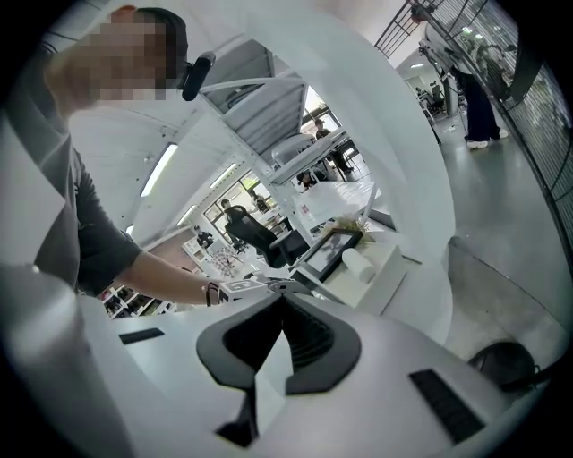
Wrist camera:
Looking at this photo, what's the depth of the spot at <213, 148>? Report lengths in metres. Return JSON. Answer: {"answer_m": 2.894}
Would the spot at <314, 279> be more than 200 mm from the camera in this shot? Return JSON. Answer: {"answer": true}
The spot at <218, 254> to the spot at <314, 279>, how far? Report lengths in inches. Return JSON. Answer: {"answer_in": 134.8}
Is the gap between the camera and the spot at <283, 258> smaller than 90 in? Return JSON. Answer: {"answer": true}
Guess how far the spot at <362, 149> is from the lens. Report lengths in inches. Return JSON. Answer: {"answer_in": 20.3}
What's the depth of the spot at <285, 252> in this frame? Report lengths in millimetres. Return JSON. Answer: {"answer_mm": 1175}
